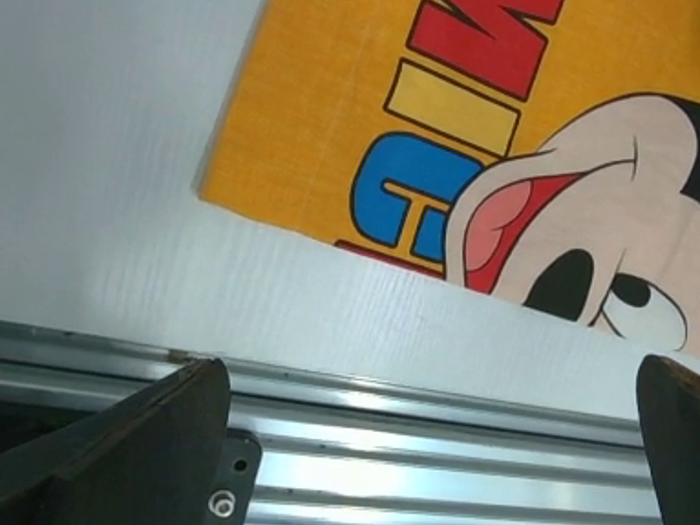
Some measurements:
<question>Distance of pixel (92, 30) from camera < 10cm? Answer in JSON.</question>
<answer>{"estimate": false}</answer>
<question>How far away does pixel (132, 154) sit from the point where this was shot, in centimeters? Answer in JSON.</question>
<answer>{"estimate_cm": 32.4}</answer>
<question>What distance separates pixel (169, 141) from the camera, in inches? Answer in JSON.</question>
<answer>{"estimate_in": 12.8}</answer>
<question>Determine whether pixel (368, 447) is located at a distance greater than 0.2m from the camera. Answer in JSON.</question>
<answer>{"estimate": true}</answer>
